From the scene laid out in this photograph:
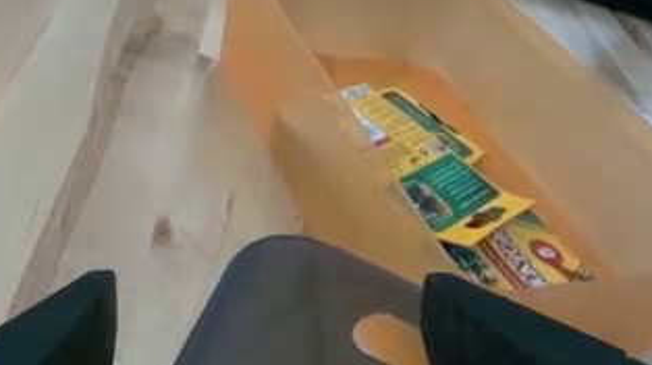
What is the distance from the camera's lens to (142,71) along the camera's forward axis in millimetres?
368

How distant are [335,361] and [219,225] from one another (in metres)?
0.109

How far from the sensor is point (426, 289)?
0.110 metres

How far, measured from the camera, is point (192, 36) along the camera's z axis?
1.358 ft

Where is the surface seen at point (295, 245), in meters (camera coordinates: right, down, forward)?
(-0.009, 0.017, 0.186)

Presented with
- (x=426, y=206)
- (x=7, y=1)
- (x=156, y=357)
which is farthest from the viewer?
(x=7, y=1)

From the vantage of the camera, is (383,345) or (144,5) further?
(144,5)

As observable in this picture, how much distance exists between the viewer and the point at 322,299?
199mm

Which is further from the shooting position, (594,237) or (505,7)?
(505,7)

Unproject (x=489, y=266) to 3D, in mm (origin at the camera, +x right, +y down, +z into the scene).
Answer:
(73, 39, 329)

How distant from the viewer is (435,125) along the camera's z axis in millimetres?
394

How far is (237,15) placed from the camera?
372mm

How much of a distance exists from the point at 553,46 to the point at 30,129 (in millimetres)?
300

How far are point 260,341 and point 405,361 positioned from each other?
1.77 inches

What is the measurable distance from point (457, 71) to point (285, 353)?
12.45 inches

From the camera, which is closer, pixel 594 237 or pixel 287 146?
pixel 287 146

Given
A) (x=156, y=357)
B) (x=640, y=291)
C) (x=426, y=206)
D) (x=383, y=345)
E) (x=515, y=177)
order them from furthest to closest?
(x=515, y=177), (x=426, y=206), (x=640, y=291), (x=156, y=357), (x=383, y=345)

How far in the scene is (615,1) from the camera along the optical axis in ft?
2.461

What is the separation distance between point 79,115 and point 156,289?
11.1cm

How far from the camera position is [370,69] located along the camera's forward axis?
1.523ft

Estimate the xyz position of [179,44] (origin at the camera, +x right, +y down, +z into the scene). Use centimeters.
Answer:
(-9.0, -8.5, 40.2)

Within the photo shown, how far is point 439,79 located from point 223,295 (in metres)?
0.341

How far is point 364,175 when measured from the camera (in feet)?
0.900
